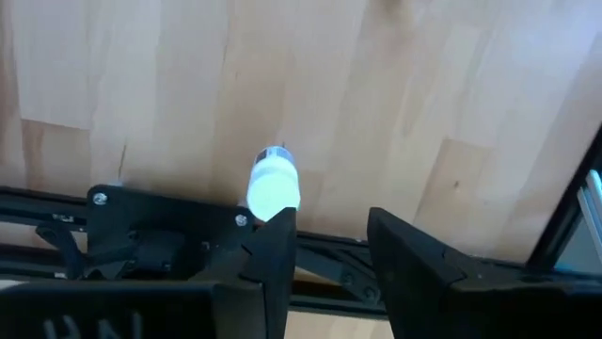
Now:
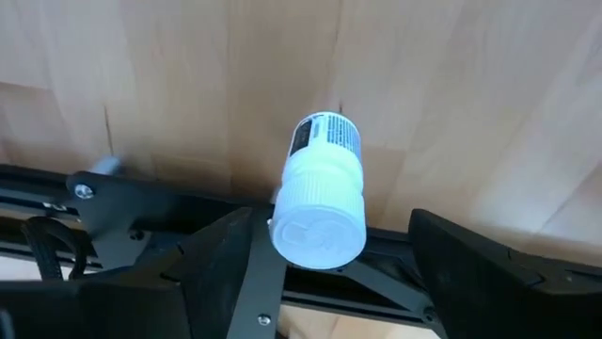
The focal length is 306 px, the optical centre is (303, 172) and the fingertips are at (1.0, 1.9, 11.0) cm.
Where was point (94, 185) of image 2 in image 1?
[109, 193]
